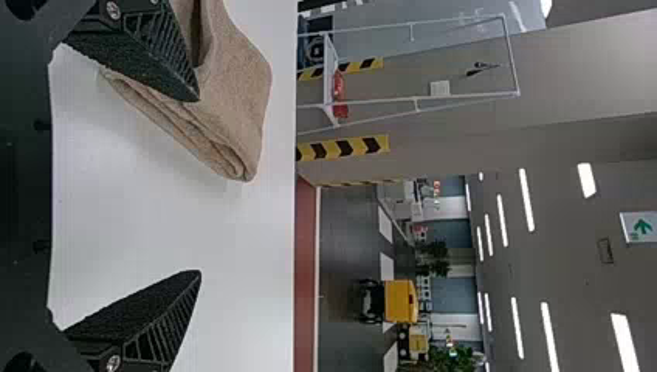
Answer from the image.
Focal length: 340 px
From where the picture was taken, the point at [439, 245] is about 13.63 m away.
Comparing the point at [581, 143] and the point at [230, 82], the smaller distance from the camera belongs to the point at [230, 82].
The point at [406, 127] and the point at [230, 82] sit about 1.98 m from each other.
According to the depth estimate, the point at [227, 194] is 0.43 m from the camera.
